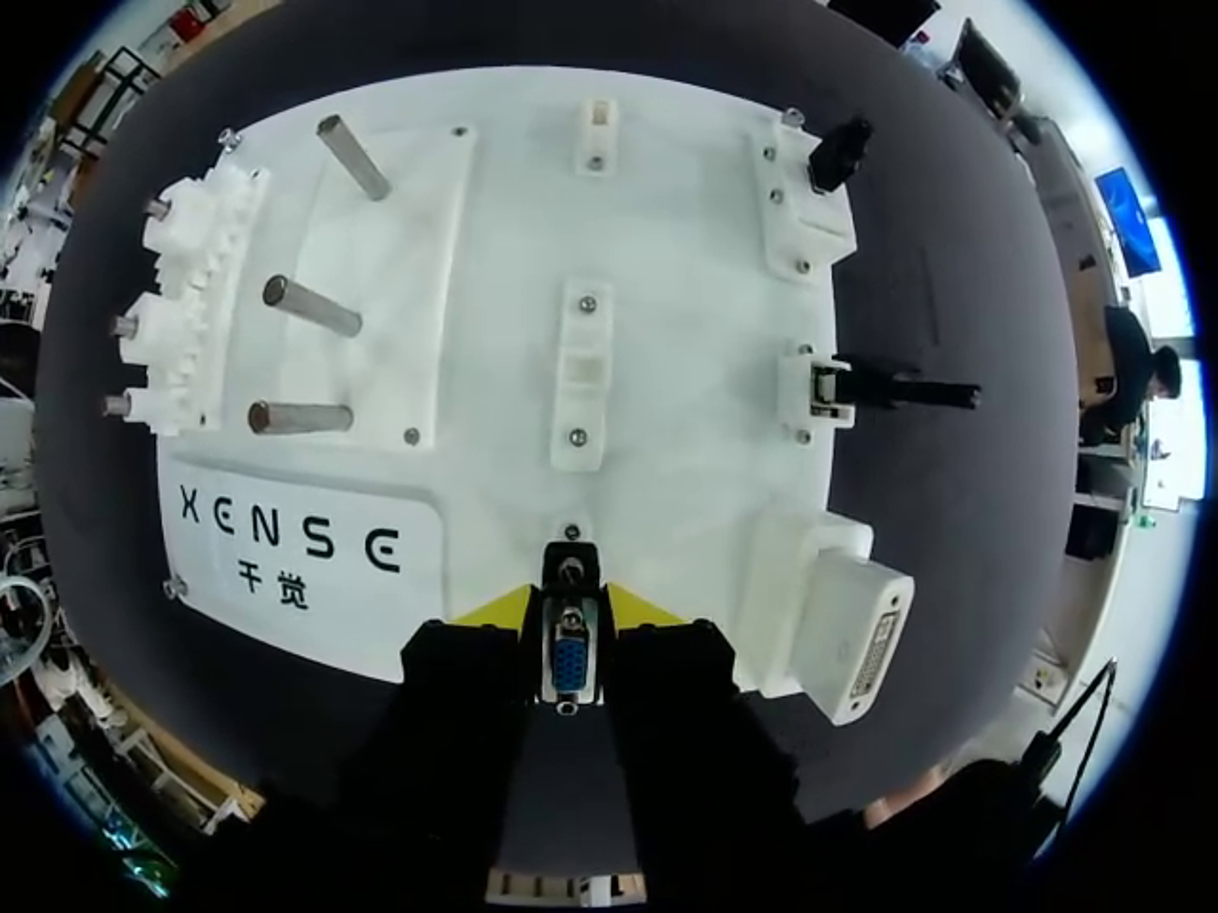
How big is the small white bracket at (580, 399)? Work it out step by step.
True span ≈ 5.9 cm
Opposite edges: (576, 470), (589, 282)
Span in pixels = √((589 - 576)² + (470 - 282)²) = 188 px
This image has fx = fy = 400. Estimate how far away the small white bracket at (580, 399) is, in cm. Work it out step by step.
Distance = focal length · true span / span in pixels = 400 · 5.9 / 188 = 12.6 cm
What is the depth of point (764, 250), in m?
0.12
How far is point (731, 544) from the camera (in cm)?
13.1
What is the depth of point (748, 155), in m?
0.12
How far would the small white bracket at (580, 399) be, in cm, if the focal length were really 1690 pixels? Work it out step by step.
Distance = focal length · true span / span in pixels = 1690 · 5.9 / 188 = 53.0 cm
